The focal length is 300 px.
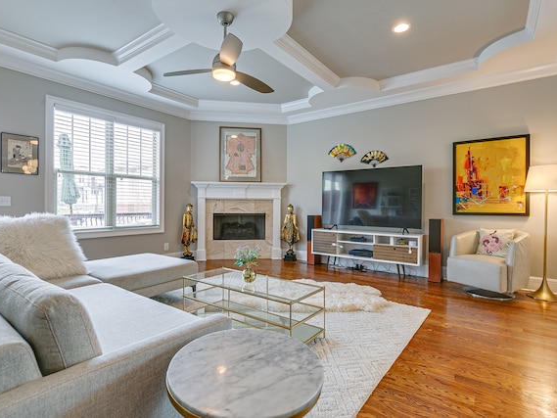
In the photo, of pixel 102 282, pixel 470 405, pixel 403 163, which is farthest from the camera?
pixel 403 163

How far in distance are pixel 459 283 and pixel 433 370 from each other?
205cm

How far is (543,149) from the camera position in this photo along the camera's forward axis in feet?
11.8

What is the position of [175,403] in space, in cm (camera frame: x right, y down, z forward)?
(-29, 56, 87)

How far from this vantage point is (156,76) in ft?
14.4

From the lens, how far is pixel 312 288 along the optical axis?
258 cm

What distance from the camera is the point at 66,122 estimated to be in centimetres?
411

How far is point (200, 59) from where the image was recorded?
386 centimetres

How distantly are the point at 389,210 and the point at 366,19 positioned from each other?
8.55 feet

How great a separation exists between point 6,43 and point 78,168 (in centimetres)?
156

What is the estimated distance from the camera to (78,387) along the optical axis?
907mm

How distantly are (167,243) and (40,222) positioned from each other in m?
2.79

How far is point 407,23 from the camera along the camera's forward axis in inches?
118

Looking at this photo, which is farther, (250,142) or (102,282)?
(250,142)

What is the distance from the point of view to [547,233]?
356cm

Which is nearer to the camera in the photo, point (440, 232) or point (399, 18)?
point (399, 18)

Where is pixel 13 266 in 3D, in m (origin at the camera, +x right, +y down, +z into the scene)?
(-1.13, 0.25, 1.31)

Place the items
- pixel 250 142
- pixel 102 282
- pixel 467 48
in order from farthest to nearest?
pixel 250 142, pixel 467 48, pixel 102 282

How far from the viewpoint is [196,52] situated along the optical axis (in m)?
3.68

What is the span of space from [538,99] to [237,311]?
14.2ft

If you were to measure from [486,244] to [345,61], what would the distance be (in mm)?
2900

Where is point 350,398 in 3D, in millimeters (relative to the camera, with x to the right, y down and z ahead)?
(405, 1059, 1670)

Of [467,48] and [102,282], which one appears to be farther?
[467,48]
